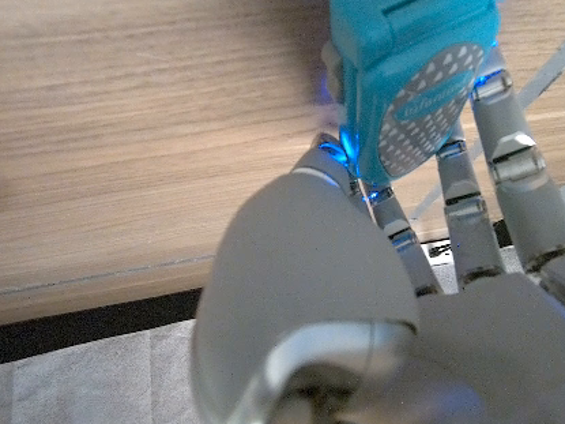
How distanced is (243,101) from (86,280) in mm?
420

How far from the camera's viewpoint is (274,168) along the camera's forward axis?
0.23m

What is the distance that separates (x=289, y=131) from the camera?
0.19 m

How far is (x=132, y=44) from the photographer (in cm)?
13.0

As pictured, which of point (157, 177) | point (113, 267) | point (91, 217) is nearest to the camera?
point (157, 177)

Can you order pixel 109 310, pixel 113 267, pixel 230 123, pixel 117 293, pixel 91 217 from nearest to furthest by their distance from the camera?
pixel 230 123 < pixel 91 217 < pixel 113 267 < pixel 117 293 < pixel 109 310

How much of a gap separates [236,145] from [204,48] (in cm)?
6.9

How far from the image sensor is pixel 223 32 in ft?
0.41

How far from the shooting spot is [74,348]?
2.153ft

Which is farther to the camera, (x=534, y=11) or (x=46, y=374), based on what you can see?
(x=46, y=374)

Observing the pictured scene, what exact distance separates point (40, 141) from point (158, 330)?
536 mm

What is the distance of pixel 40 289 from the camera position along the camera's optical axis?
1.612 feet

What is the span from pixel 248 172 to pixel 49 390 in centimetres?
64.8

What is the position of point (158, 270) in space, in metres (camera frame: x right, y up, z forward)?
(-0.173, -0.079, 0.485)

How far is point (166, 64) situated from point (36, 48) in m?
0.04

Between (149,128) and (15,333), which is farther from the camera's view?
(15,333)

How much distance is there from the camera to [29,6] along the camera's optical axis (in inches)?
4.58

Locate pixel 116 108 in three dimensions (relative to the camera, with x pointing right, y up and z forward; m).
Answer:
(-0.075, 0.044, 0.162)

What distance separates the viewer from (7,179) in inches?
8.42

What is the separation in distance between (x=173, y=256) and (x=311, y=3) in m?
0.36

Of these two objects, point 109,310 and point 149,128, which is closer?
point 149,128

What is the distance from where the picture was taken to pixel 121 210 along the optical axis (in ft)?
0.89

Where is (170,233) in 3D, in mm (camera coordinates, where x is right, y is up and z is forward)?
(-109, -21, 340)
